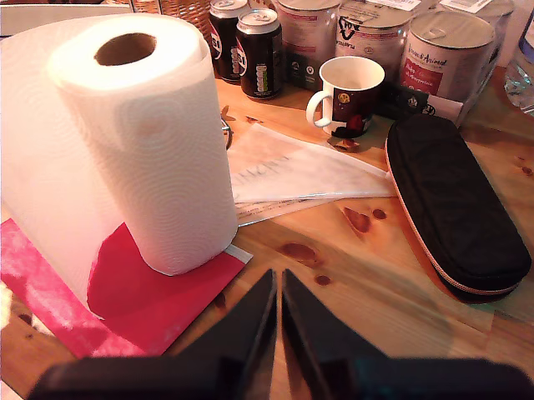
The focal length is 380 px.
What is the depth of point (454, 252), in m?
0.340
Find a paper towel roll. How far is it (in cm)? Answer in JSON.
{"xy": [134, 79], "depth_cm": 22.3}
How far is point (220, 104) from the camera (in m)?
0.580
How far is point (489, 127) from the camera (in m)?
0.521
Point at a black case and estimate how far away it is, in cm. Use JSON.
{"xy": [465, 232], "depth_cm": 34.9}
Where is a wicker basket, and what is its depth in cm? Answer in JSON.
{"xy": [197, 16], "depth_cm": 59.8}
